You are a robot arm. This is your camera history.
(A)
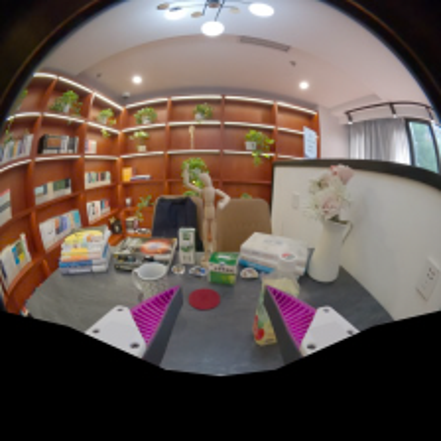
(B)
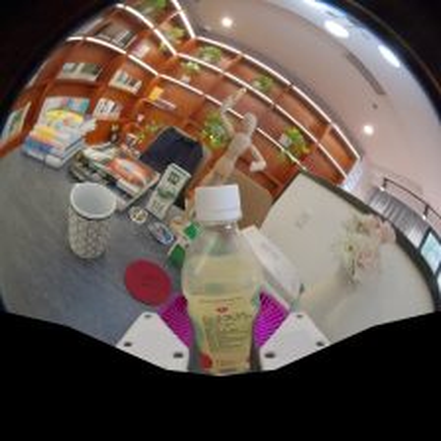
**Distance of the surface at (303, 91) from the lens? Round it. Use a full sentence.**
The distance from the camera to the surface at (303, 91) is 160cm.

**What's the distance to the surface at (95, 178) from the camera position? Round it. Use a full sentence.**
The image puts the surface at (95, 178) at a depth of 32cm.

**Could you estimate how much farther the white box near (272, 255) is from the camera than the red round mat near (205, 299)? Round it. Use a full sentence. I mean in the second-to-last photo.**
The white box near (272, 255) sits deeper in the scene than the red round mat near (205, 299), by 12cm.

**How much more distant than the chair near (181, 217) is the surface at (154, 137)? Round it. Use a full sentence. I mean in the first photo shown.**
The depth gap between the chair near (181, 217) and the farther surface at (154, 137) is 107cm.

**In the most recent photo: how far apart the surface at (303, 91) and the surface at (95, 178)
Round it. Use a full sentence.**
The actual distance between the surface at (303, 91) and the surface at (95, 178) is close to 251cm.

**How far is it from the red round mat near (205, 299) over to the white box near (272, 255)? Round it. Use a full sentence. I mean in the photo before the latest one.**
Measured in 3D, the distance from the red round mat near (205, 299) to the white box near (272, 255) is 27cm.

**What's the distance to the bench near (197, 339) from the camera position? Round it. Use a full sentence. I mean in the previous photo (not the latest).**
The camera sees the bench near (197, 339) at a depth of 30cm.

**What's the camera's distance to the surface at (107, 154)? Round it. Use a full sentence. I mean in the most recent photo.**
Along the camera's viewing axis, the surface at (107, 154) is 38cm out.

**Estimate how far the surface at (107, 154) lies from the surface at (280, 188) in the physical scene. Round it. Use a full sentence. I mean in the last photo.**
The actual distance between the surface at (280, 188) and the surface at (107, 154) is close to 226cm.

